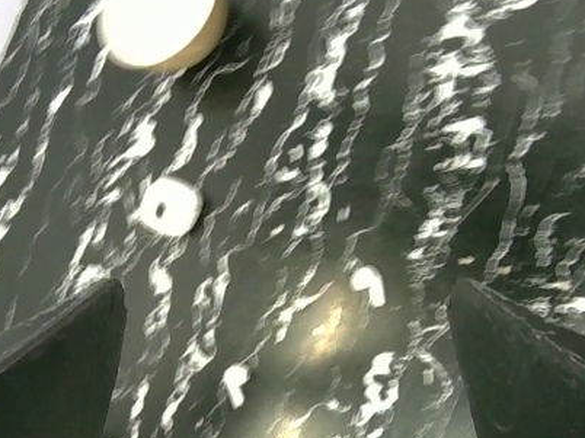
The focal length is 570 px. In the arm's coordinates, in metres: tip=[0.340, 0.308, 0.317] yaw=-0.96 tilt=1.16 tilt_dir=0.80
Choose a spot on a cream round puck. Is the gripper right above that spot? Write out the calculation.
Cream round puck: pixel (165, 8)
Spot straight below the gripper: (449, 336)
Offset right in the picture ≈ -0.212 m
Offset up in the picture ≈ 0.283 m
Picture right, in the arm's axes = (cos(yaw), sin(yaw)) = (cos(-0.96), sin(-0.96)) = (0.574, -0.819)
Picture up, in the arm's axes = (-sin(yaw), cos(yaw)) = (0.819, 0.574)
Move = offset right × picture right + offset up × picture up = -0.212 × (0.574, -0.819) + 0.283 × (0.819, 0.574) = (0.110, 0.336) m
Goal = tip + move = (0.340, 0.308) + (0.110, 0.336) = (0.450, 0.644) m
Distance to move = √(0.110² + 0.336²) = 0.354 m
Lined up (within 0.02 m)? 0.354 ≥ 0.02, so no
